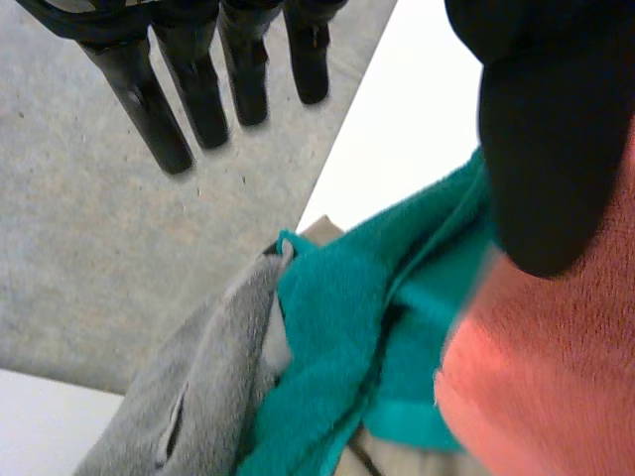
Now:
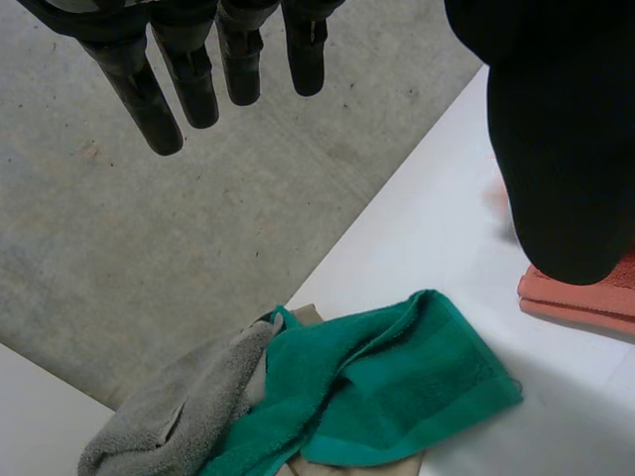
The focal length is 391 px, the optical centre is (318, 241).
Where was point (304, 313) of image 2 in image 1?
[317, 231]
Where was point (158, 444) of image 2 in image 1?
[158, 464]
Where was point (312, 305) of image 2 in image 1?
[324, 218]
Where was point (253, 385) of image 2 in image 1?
[271, 345]
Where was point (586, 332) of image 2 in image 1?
out of view
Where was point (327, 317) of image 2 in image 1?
[350, 226]
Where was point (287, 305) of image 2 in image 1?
[296, 229]
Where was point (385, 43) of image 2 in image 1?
out of view
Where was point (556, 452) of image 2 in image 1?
out of view
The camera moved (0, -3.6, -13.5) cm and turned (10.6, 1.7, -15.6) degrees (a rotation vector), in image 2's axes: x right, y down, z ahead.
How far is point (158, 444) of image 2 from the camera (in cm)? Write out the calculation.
In image 1: (158, 464)
Lens distortion: small
With the camera's turn undone = (158, 464) rotated by (-10.6, -1.7, 15.6) degrees = (50, 512)
Parallax in x = 50 − 158 = -108 px
Pixels from centre = 50 − 318 = -268 px
Depth = (focal length × move right − pixels from centre × move ahead) / parallax = (391 × 0 − (-268) × (-13.5)) / (-108) = (0 − 3618) / (-108) = -3618 / (-108) = 33.5 cm
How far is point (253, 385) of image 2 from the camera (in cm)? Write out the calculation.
In image 1: (271, 345)
Lens distortion: small
With the camera's turn undone = (271, 345) rotated by (-10.6, -1.7, 15.6) degrees = (217, 407)
Parallax in x = 217 − 253 = -36 px
Pixels from centre = 217 − 318 = -101 px
Depth = (focal length × move right − pixels from centre × move ahead) / parallax = (391 × 0 − (-101) × (-13.5)) / (-36) = (0 − 1363.5) / (-36) = -1363.5 / (-36) = 37.9 cm
